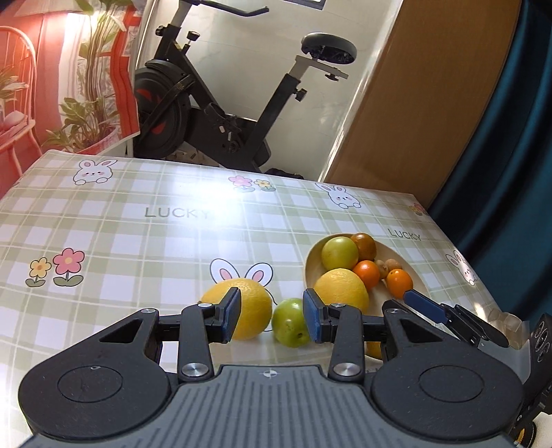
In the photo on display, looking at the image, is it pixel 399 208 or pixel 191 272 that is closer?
pixel 191 272

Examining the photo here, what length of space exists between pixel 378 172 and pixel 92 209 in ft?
2.123

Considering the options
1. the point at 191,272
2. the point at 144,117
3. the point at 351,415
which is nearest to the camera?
the point at 351,415

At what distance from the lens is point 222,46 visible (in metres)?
1.013

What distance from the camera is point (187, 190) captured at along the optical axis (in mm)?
368

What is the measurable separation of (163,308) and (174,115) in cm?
100.1

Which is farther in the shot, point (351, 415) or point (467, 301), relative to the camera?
point (467, 301)

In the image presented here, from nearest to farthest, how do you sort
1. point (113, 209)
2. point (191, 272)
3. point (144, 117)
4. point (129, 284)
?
point (129, 284)
point (191, 272)
point (113, 209)
point (144, 117)

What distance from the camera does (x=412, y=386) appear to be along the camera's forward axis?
4.9cm

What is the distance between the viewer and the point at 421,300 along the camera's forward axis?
0.796ft

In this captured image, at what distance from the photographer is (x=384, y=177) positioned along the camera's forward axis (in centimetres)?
63.9

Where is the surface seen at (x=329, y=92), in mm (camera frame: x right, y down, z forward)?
(291, -697, 1116)

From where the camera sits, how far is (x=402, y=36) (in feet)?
1.323

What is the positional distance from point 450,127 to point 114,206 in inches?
28.72

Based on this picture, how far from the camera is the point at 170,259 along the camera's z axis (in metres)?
0.269

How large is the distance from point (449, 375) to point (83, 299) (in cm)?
27.5

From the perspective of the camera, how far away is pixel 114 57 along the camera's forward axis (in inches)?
27.22

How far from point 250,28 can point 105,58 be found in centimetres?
67.2

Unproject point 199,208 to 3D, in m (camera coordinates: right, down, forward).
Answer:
(-0.098, -0.035, 0.345)

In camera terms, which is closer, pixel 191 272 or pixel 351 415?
pixel 351 415

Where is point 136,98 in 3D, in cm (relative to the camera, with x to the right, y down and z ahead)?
(-61.6, -62.2, 94.8)

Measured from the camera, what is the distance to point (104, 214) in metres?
0.283

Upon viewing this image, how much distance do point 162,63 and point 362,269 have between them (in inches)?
43.06
